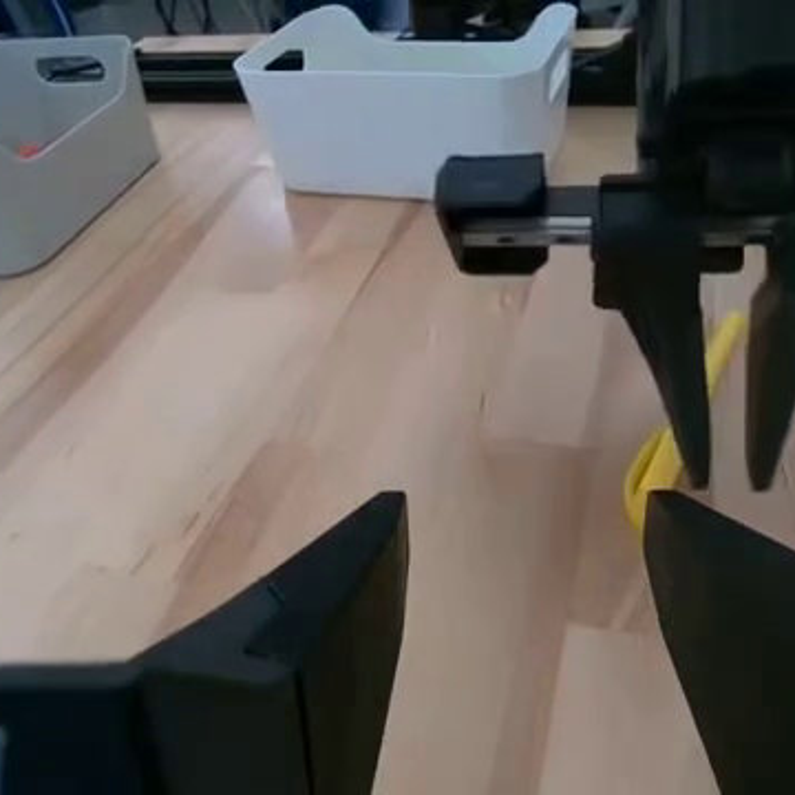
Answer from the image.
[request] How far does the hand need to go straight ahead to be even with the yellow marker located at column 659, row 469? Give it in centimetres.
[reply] Something like 15.1 centimetres.
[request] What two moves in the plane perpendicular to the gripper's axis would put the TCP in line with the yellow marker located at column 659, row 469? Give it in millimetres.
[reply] Move 62 millimetres right and 61 millimetres down.
